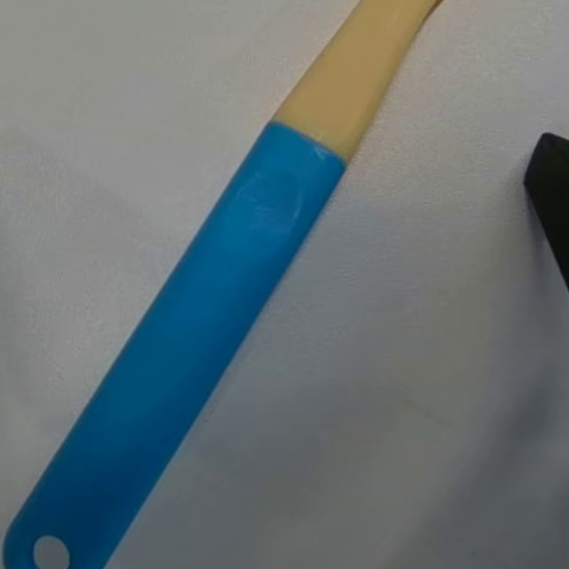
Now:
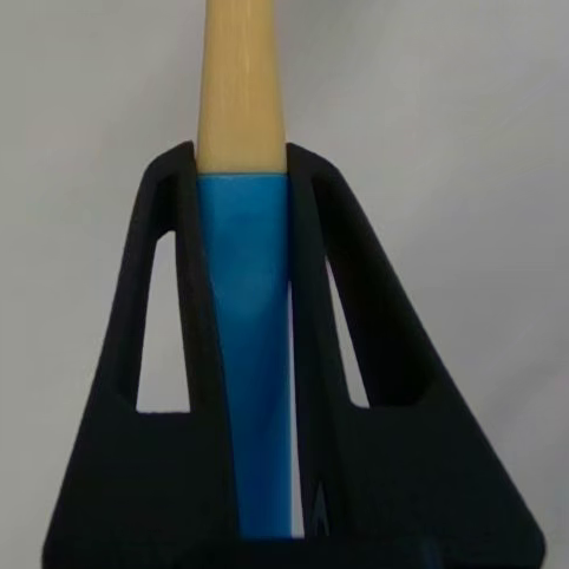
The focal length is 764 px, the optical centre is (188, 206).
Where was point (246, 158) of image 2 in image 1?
moved
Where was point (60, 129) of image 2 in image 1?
out of view
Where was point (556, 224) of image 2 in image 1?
out of view
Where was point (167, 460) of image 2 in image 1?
on the gripper
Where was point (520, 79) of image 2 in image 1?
out of view
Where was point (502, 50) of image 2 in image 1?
out of view
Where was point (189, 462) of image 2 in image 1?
on the gripper
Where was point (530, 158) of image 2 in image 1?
out of view
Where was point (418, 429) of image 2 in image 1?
on the gripper
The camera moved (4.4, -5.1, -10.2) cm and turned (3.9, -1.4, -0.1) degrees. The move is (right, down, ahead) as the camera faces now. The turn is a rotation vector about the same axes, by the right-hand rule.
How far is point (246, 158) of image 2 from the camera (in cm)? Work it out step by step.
Match in image 1: it moved, so can't triangulate
Depth ≈ 11.6 cm
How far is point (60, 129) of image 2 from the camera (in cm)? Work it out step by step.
Match in image 1: out of view, so can't triangulate
Depth ≈ 24.0 cm
